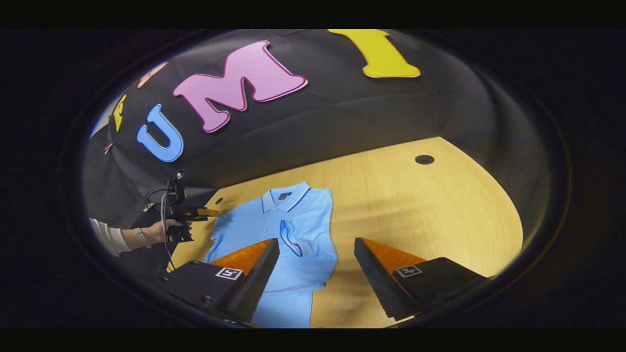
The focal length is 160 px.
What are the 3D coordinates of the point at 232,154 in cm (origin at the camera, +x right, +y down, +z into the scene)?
(-30.6, -10.8, 52.6)

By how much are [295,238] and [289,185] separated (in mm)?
259

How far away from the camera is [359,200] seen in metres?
0.357

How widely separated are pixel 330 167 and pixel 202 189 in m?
0.727

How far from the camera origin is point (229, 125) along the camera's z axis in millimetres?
411

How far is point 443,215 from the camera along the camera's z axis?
0.222 metres

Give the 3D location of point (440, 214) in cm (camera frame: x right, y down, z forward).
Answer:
(25.1, 7.7, 22.6)

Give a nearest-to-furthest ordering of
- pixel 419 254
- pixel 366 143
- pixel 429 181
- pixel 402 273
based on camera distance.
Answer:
1. pixel 402 273
2. pixel 419 254
3. pixel 429 181
4. pixel 366 143

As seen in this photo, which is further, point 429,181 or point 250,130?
point 250,130

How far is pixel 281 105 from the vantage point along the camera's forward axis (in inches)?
14.74

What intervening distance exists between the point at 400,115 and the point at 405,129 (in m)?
0.065

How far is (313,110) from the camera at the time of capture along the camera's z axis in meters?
0.393

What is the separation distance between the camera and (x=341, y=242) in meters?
0.282

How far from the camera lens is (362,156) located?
50.5 centimetres

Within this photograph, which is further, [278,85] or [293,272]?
[278,85]

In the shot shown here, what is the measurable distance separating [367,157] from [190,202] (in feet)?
3.068

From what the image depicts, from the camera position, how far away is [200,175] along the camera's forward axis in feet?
2.003

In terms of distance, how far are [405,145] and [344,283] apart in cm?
49.2

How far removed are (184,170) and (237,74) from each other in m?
0.568

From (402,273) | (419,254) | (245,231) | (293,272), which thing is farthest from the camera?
(245,231)

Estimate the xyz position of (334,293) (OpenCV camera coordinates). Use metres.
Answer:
(0.036, 0.219, 0.197)

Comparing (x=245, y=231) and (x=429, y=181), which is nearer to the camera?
(x=429, y=181)

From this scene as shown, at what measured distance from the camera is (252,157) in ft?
1.812
